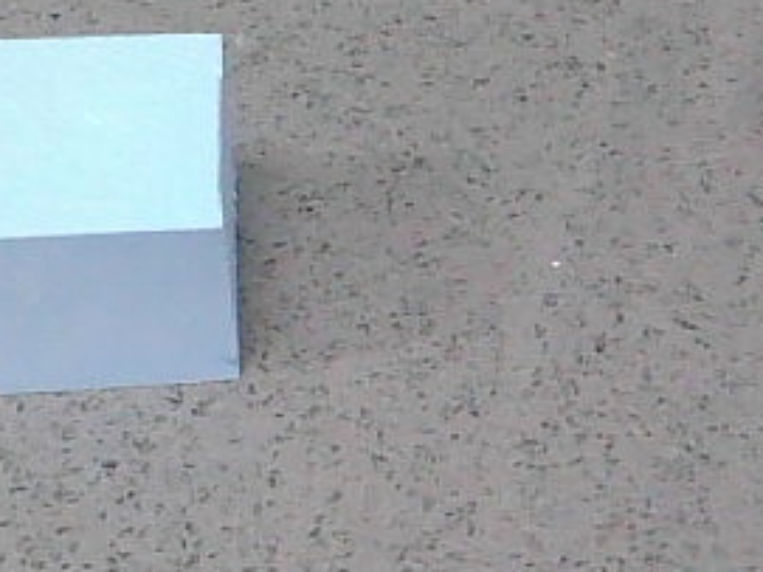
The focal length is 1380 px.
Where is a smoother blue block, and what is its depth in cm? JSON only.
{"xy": [88, 198], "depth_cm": 29.7}
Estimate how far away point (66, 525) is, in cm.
31.5
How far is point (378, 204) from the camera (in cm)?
37.9
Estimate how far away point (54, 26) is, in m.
0.419
